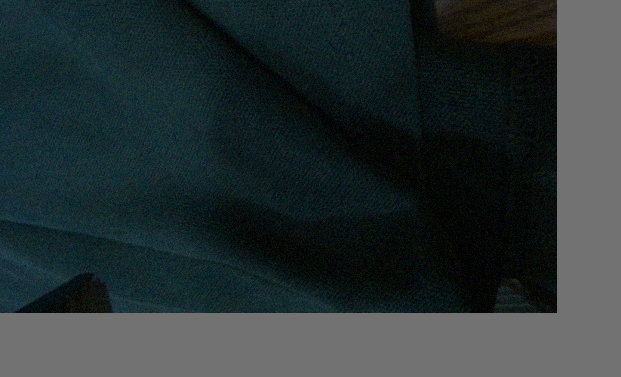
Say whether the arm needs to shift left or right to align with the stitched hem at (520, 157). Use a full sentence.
Aligning the TCP with the stitched hem at (520, 157) requires a shift to the right.

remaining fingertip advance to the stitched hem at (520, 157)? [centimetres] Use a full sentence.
The stitched hem at (520, 157) lies ahead of the gripper tips, along the gripper axis, by 3.1 centimeters.

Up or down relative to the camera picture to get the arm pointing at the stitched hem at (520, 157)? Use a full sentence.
Per the wrist feed, pointing the jaws at the stitched hem at (520, 157) needs a move up.

